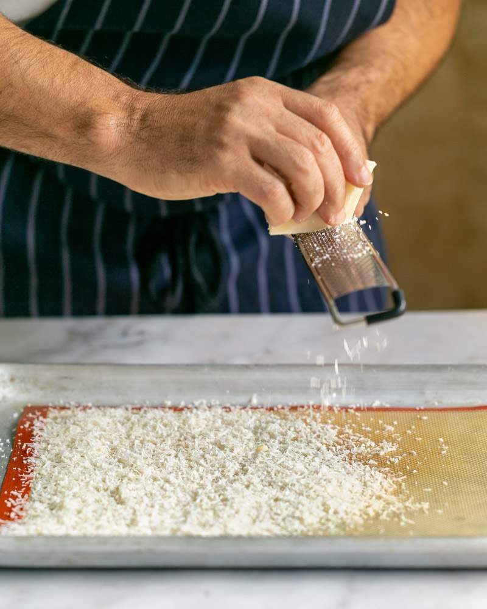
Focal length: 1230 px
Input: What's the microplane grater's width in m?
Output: Roughly 0.043m.
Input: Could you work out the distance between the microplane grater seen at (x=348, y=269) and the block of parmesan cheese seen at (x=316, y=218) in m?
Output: Best guess: 0.067m.
